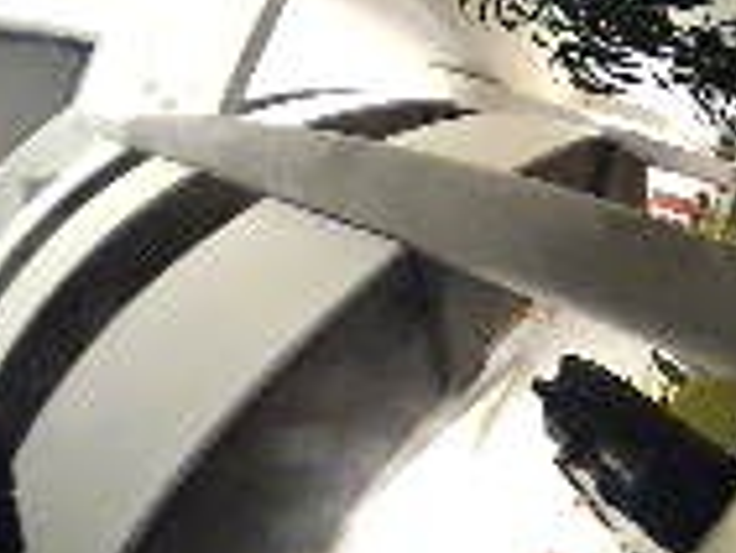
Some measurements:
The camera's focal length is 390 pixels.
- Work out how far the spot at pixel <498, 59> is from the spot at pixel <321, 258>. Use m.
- around 3.7 m
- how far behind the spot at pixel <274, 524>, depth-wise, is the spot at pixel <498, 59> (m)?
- around 2.2 m
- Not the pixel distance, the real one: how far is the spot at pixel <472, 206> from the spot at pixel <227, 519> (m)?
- around 2.1 m
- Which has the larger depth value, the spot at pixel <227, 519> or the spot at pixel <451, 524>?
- the spot at pixel <451, 524>
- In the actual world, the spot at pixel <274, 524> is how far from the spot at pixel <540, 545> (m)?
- around 3.6 m
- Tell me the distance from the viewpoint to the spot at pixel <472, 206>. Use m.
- around 2.0 m
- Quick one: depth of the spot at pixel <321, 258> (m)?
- around 2.4 m
